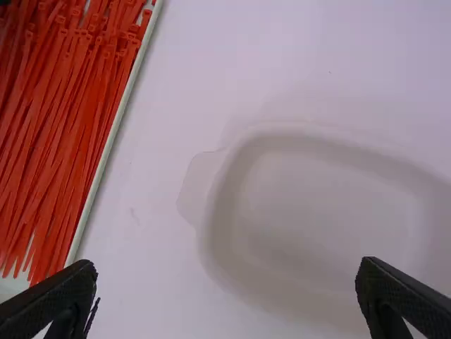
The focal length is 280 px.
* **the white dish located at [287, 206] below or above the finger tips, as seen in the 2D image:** above
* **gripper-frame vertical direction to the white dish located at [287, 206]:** down
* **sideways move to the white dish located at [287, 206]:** 5.2 cm to the right
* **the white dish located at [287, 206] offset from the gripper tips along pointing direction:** 13.7 cm
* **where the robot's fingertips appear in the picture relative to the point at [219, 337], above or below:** above
